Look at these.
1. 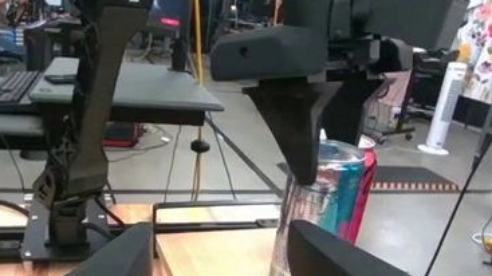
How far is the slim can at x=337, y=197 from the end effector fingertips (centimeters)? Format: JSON {"estimate_cm": 22.8}
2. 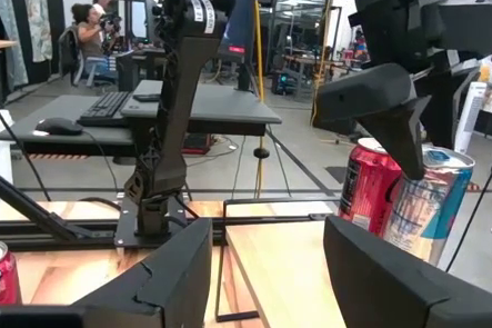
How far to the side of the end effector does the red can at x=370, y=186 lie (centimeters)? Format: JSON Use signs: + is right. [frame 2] {"right_cm": 12.8}
